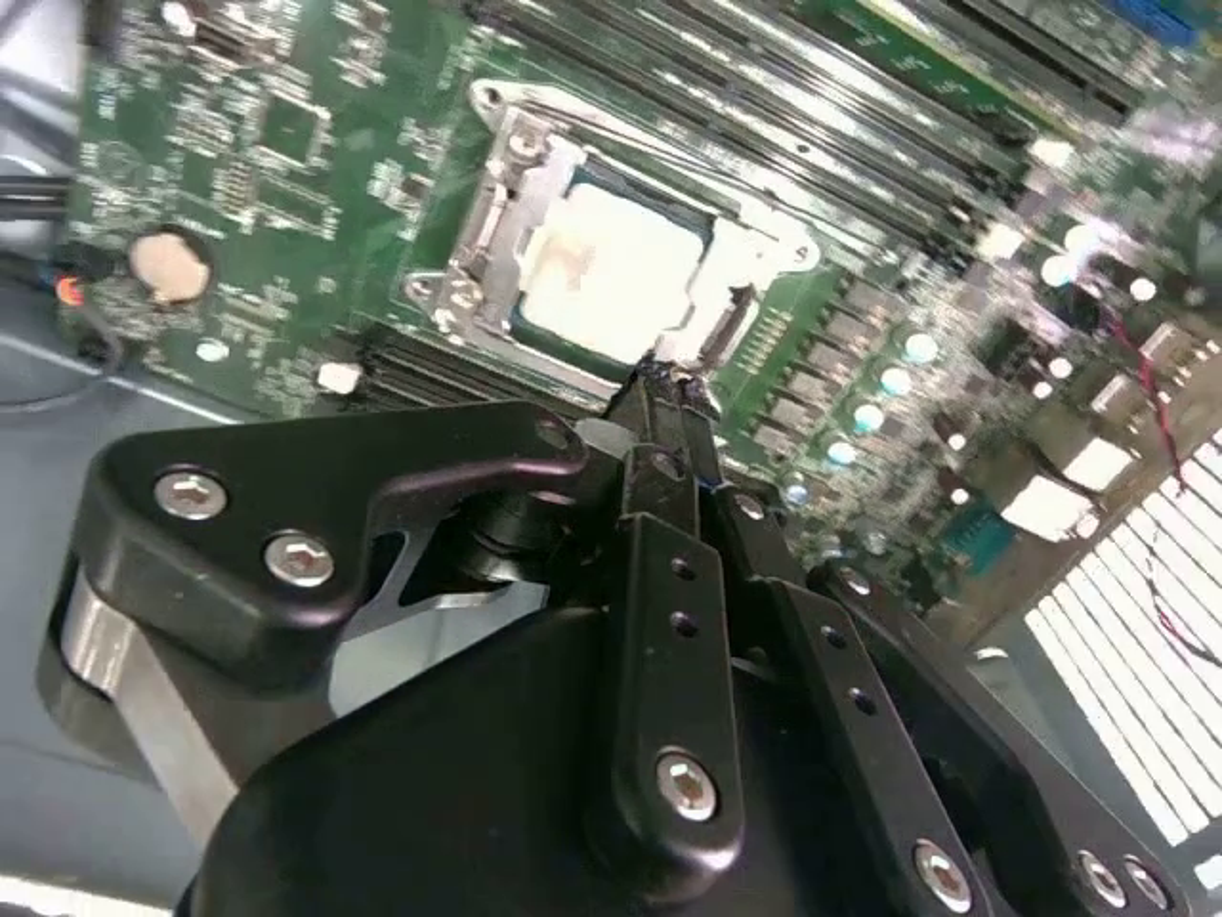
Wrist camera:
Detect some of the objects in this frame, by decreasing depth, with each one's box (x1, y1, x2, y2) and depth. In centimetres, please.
black cable: [0, 304, 124, 416], 22.0 cm
red wire: [1107, 309, 1186, 493], 21.9 cm
black cable: [0, 176, 73, 199], 21.6 cm
green motherboard: [71, 0, 1222, 588], 20.7 cm
black cable: [1144, 516, 1222, 669], 18.6 cm

